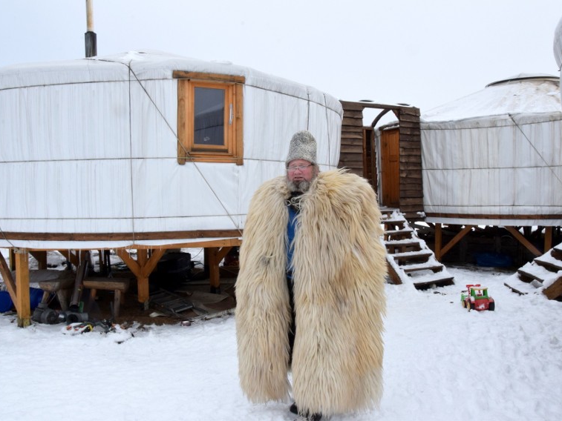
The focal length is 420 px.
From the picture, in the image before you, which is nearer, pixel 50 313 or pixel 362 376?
pixel 362 376

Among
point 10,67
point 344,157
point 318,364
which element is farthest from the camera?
point 344,157

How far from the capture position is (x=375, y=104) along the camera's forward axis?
866cm

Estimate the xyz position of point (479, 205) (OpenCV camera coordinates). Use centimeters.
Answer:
(418, -10, 882)

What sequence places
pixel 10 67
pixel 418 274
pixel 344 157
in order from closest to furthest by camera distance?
pixel 10 67 < pixel 418 274 < pixel 344 157

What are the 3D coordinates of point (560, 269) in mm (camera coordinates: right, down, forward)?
(3708, 784, 5607)

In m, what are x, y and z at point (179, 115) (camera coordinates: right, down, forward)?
(-1.16, -1.08, 4.70)

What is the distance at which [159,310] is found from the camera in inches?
224

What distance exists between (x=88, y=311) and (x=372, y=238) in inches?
181

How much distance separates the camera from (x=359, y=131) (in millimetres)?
8557

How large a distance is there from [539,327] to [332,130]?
3755 millimetres

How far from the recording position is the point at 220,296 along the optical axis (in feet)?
21.0

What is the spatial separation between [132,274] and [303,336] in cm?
658

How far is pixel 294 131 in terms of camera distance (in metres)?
5.51

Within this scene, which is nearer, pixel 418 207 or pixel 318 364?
pixel 318 364

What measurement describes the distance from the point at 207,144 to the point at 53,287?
2.79m

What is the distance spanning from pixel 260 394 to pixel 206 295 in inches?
164

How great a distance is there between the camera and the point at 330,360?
2314mm

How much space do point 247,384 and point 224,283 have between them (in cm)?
516

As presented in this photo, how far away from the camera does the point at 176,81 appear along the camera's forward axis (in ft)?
15.3

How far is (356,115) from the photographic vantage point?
8516 millimetres

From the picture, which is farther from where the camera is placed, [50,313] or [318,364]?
[50,313]

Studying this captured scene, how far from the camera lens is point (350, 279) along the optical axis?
2405mm
